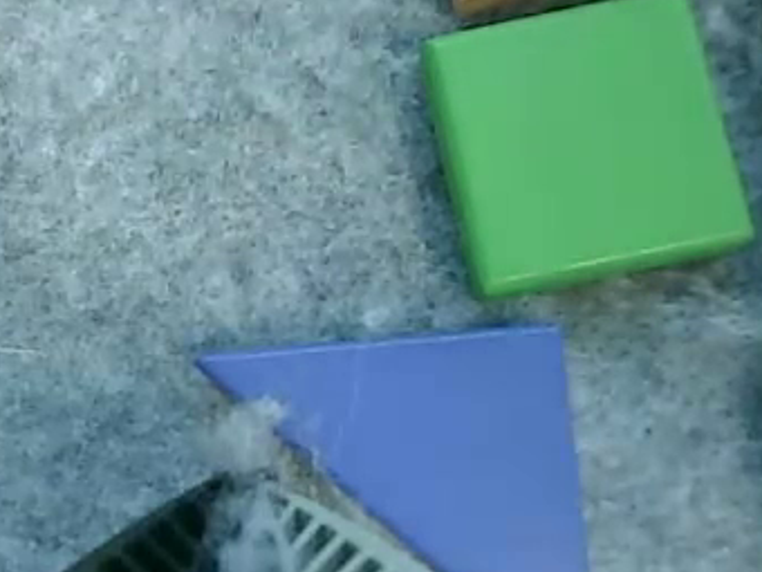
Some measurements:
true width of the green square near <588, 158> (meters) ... 0.035
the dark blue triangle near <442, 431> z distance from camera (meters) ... 0.127
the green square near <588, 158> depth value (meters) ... 0.129
